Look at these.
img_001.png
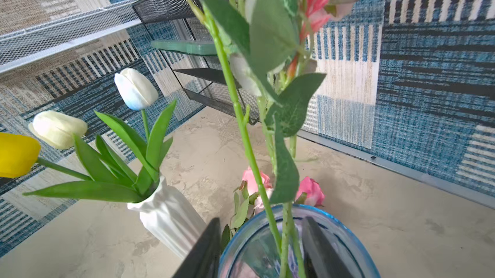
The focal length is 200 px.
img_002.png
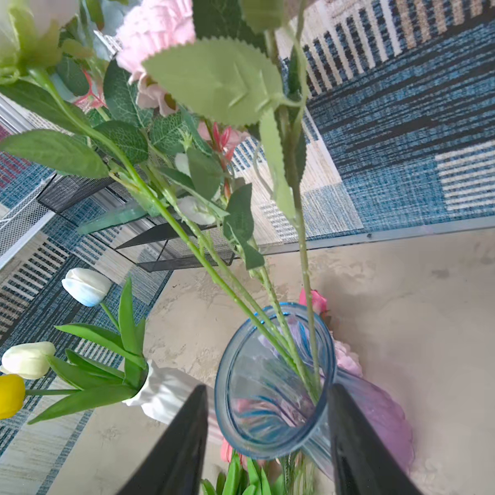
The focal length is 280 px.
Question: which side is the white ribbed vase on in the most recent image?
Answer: Left.

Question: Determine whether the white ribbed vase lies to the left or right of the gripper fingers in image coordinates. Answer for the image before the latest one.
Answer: Left.

